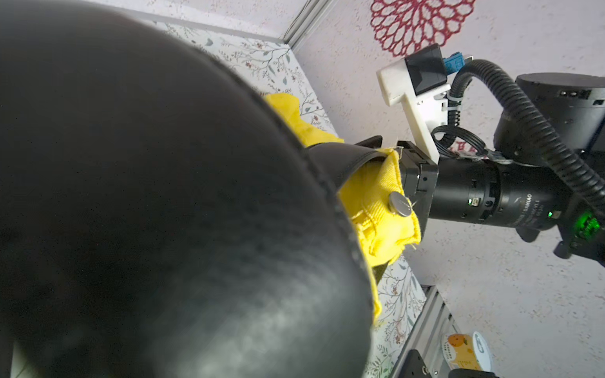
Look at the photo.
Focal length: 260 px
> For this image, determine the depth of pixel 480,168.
It's 21.8 cm away.
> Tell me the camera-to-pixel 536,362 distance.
Roughly 63.7 cm.
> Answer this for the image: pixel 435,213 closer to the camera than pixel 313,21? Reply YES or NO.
YES
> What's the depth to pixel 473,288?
Depth: 67.0 cm.
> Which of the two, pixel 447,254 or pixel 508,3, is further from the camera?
It's pixel 447,254.
